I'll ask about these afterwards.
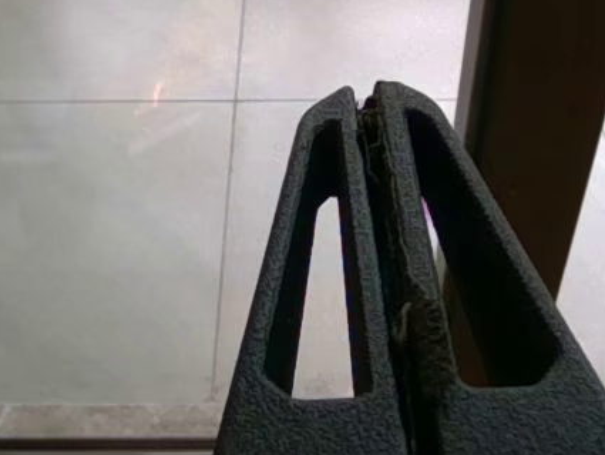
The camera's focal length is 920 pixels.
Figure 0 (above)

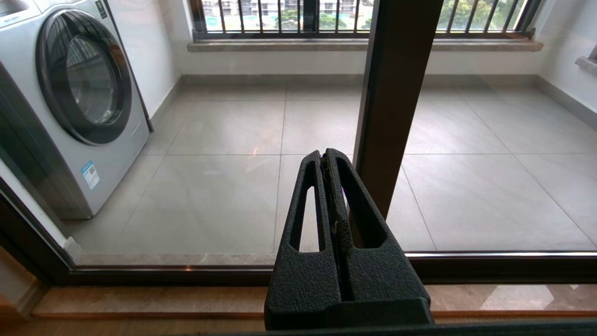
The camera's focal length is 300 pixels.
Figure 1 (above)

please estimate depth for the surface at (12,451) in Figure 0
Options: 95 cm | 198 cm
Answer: 95 cm
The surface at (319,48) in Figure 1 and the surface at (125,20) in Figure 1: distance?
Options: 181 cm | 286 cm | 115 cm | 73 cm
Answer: 115 cm
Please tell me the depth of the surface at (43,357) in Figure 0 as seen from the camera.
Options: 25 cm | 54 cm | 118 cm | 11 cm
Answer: 118 cm
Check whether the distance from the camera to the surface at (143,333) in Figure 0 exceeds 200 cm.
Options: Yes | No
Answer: No
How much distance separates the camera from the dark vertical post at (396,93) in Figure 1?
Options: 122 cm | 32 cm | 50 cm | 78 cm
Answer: 50 cm
